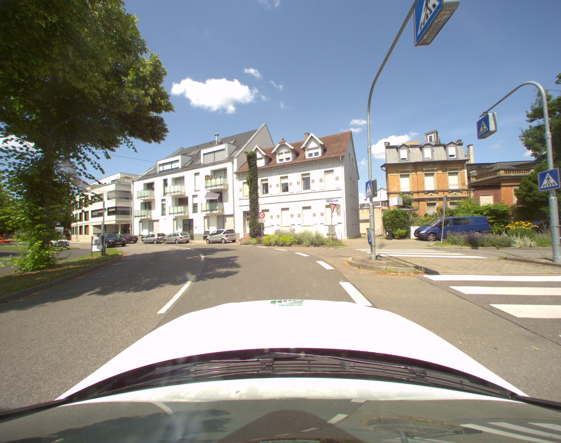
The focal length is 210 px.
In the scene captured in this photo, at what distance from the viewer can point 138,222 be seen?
3530 cm

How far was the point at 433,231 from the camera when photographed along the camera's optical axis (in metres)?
16.8

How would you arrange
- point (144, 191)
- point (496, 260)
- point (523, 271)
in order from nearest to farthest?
point (523, 271) < point (496, 260) < point (144, 191)

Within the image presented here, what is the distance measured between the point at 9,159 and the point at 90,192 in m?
2.41

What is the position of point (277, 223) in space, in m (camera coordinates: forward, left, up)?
(24.22, 0.83, -0.40)

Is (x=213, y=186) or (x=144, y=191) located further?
(x=144, y=191)

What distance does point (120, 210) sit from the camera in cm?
3937

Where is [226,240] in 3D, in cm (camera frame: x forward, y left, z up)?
(2241, 624, -215)

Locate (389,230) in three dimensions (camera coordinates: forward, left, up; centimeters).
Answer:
(1897, -947, -90)

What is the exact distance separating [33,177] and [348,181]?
2304cm

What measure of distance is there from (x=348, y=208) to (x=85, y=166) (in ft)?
68.5

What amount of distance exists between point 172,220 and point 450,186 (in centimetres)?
3624

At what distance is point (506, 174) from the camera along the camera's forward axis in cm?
2234

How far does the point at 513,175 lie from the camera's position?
2202 centimetres

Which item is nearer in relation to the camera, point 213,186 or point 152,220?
point 213,186

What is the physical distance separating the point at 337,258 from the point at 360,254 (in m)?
1.44

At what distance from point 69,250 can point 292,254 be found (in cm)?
963

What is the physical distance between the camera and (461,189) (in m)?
22.6

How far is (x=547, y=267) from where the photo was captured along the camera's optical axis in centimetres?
597

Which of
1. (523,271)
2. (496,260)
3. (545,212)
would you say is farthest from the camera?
(545,212)

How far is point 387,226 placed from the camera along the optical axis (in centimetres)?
1975

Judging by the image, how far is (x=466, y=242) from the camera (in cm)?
1177

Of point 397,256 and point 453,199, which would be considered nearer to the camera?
point 397,256
